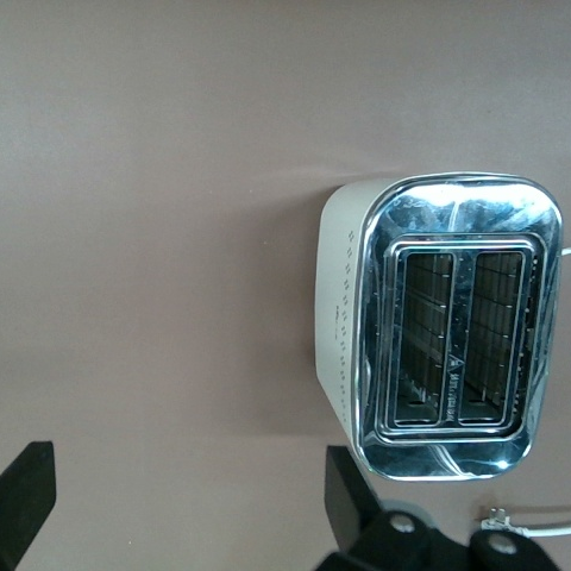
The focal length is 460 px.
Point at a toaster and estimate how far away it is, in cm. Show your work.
Location: (439, 264)
Edge pixels: (428, 479), (442, 173)
Size in the image = sqrt((442 - 428)^2 + (479 - 173)^2) = 306 px
Physical size ≈ 24.4 cm
Distance = focal length * physical size / size in the image = 460 * 24.4 / 306 = 36.7 cm
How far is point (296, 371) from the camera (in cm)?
54.4
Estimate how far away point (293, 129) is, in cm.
48.9
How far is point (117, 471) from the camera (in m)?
0.568
